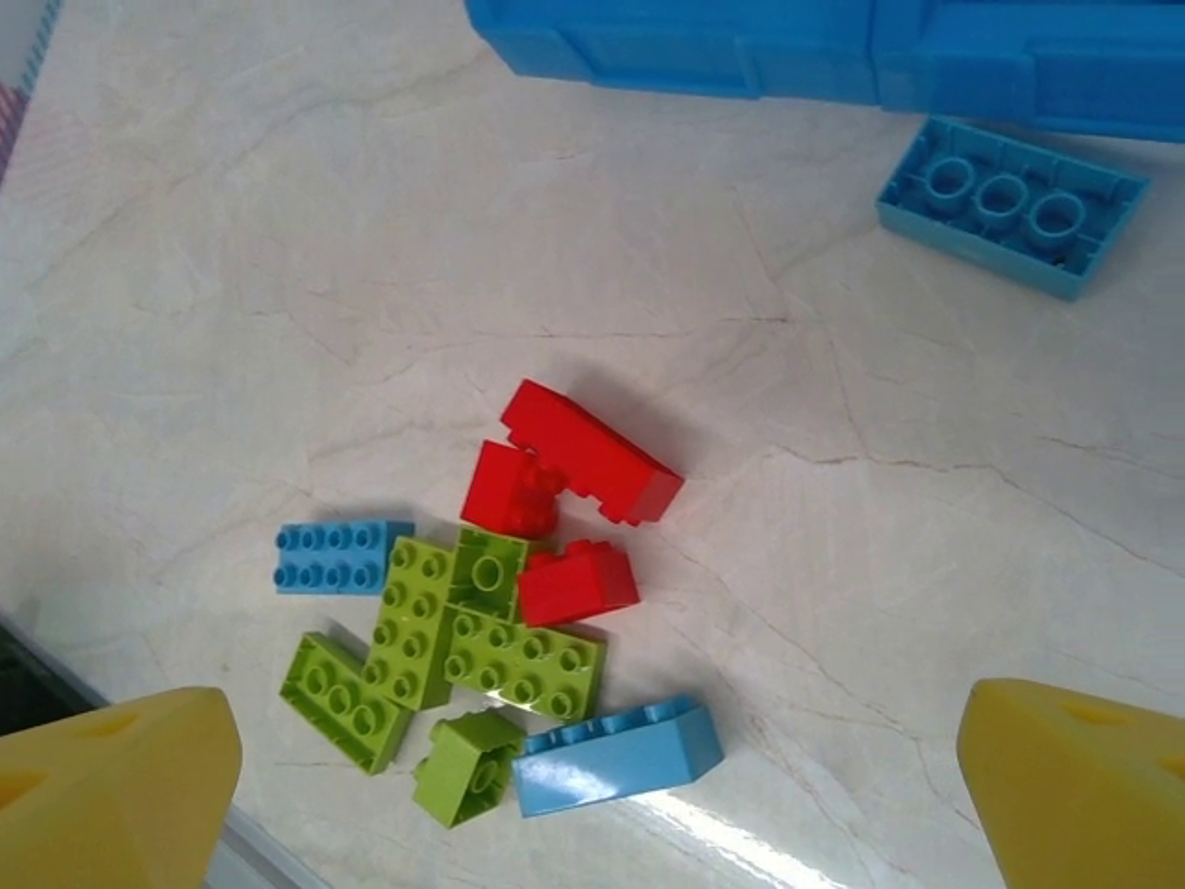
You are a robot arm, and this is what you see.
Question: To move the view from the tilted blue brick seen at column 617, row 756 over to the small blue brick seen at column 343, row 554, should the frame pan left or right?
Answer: left

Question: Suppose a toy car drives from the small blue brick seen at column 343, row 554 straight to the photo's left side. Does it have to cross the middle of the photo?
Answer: no

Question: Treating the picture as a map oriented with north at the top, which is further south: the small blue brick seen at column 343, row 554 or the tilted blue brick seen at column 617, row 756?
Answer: the tilted blue brick

